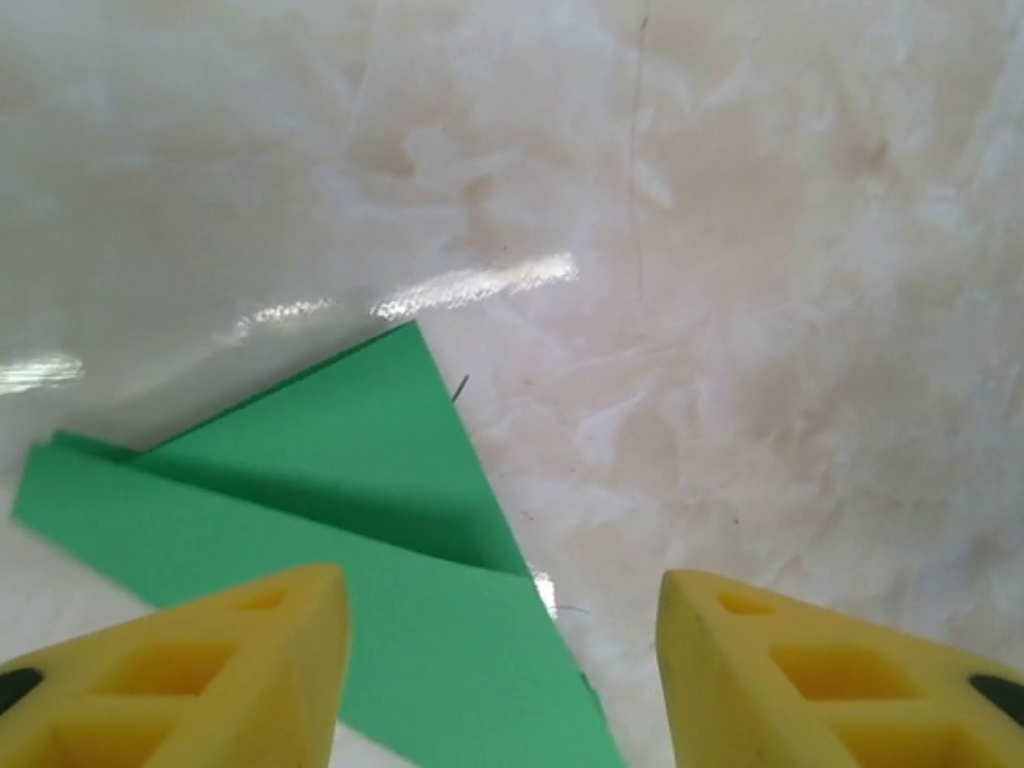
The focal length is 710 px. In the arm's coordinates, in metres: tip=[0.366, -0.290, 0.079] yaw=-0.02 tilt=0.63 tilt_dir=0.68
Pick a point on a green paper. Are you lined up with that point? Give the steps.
Green paper: pixel (465, 677)
Spot straight below the gripper: (358, 485)
Error right in the picture ≈ 0.025 m
Error up in the picture ≈ -0.048 m
Picture right, in the arm's axes = (cos(yaw), sin(yaw)) = (cos(-0.02), sin(-0.02)) = (1.000, -0.020)
Picture up, in the arm's axes = (-sin(yaw), cos(yaw)) = (0.020, 1.000)
Move = error right × picture right + error up × picture up = 0.025 × (1.000, -0.020) + (-0.048) × (0.020, 1.000) = (0.024, -0.049) m
Goal = tip + move = (0.366, -0.290) + (0.024, -0.049) = (0.390, -0.339) m
Distance to move = √(0.024² + (-0.049)²) = 0.055 m
Lined up (within 0.02 m)? 0.055 ≥ 0.02, so no
